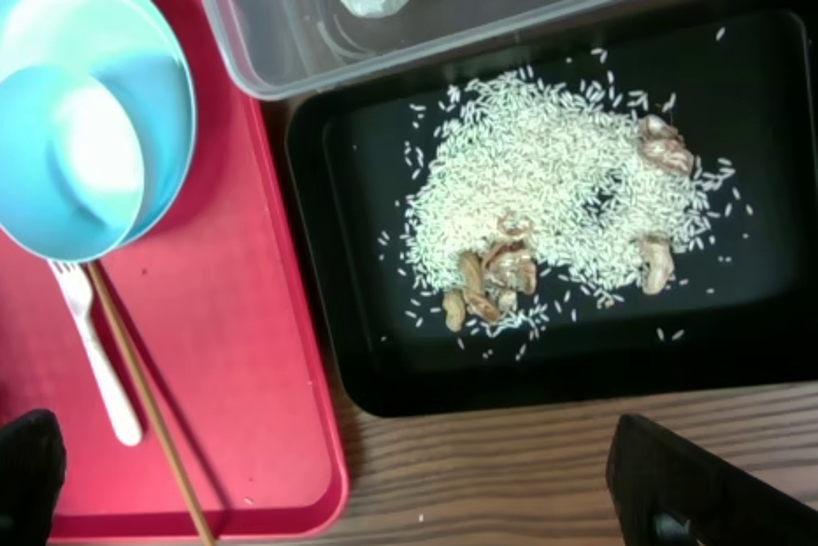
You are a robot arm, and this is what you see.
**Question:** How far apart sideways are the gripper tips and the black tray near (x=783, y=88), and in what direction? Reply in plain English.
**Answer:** 22.0 cm to the right, roughly.

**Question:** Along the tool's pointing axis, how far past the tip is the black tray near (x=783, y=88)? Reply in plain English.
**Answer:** 21.2 cm along the approach axis.

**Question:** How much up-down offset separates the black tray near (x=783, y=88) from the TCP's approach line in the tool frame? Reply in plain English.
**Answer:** 2.0 cm up in the wrist view.

